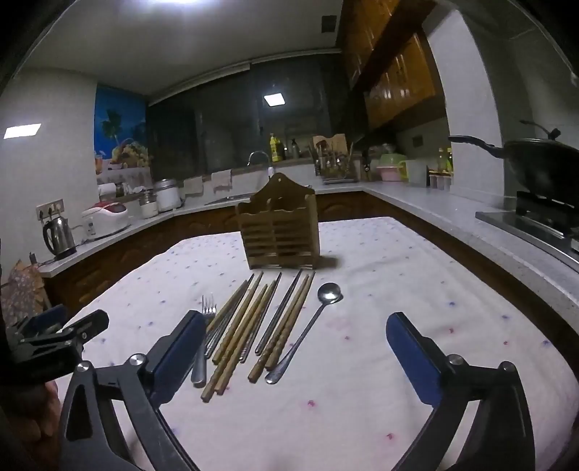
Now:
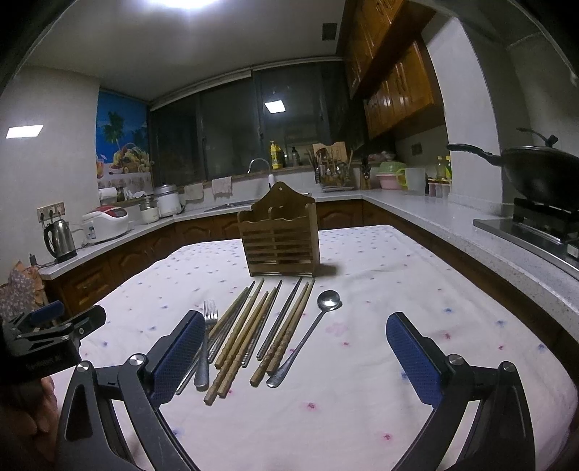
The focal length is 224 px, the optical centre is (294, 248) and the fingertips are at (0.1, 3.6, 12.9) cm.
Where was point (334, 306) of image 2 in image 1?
[335, 299]
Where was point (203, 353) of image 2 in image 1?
[200, 348]
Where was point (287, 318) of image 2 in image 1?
[287, 312]
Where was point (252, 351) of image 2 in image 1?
[250, 346]
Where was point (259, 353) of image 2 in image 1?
[257, 347]
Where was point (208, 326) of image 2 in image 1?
[206, 321]
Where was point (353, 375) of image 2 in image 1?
[355, 372]
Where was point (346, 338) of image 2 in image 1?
[348, 332]
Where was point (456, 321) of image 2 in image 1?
[460, 316]
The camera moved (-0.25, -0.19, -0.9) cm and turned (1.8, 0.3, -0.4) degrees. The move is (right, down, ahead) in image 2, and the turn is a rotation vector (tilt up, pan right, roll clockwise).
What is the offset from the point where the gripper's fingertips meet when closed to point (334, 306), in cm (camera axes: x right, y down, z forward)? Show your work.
Match in image 1: (335, 299)
Lens distortion: small
Corrected for the turn = (335, 299) rotated by (-1.8, -0.3, 0.4) degrees = (334, 307)
Shift in y = 307 - 306 = 1 px, too small to triangulate
Depth by eye ~ 31.4 cm
Right of the camera ~ 5.9 cm
Down from the camera ~ 8.3 cm
From the fingertips = (right, down, depth) - fingertips = (5.9, 8.3, 31.4) - (0.1, 3.6, 12.9) = (5.8, 4.7, 18.5) cm
If I closed now, would that point be between the fingertips? no
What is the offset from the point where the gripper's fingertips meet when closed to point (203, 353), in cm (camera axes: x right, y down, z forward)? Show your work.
Match in image 1: (200, 348)
Lens distortion: too large to triangulate
Depth by eye ~ 24.0 cm
Right of the camera ~ -11.3 cm
Down from the camera ~ 13.0 cm
From the fingertips = (right, down, depth) - fingertips = (-11.3, 13.0, 24.0) - (0.1, 3.6, 12.9) = (-11.4, 9.4, 11.1) cm
If I closed now, would that point be between the fingertips? no
